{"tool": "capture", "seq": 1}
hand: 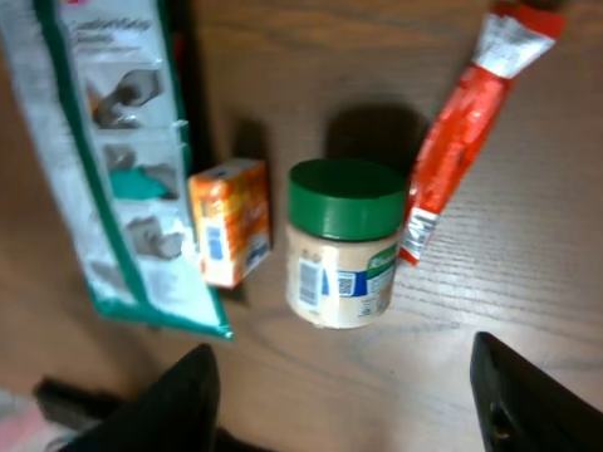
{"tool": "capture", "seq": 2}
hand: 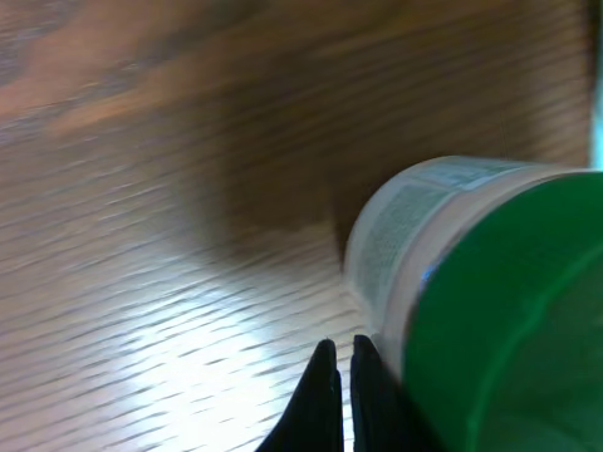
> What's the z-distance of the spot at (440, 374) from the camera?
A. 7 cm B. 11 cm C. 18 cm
A
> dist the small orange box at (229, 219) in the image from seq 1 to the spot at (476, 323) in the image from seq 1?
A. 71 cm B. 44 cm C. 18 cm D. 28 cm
C
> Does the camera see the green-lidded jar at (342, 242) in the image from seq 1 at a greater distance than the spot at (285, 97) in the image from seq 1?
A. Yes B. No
B
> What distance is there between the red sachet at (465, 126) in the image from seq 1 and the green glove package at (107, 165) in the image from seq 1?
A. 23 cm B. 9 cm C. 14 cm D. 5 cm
A
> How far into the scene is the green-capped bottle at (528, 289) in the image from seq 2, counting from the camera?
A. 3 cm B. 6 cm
B
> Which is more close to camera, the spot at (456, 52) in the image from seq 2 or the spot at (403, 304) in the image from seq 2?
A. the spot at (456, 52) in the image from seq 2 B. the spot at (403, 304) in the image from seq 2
B
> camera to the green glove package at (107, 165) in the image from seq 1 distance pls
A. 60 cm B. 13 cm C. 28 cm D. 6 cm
C
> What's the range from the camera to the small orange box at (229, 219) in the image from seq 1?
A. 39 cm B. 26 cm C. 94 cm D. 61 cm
B
